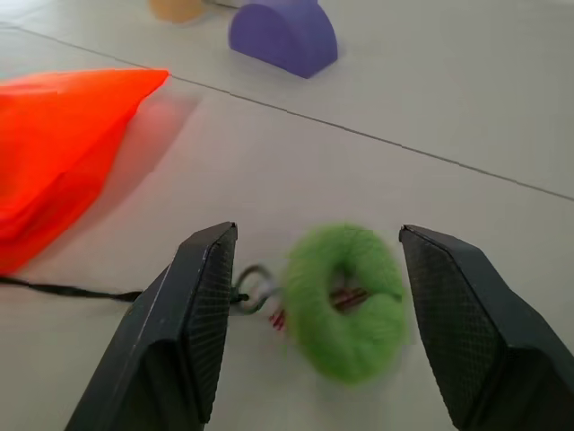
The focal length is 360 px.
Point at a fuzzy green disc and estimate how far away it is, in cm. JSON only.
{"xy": [350, 347], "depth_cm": 12.7}
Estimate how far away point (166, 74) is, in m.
0.28
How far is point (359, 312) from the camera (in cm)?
14.1
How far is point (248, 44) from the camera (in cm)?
32.7
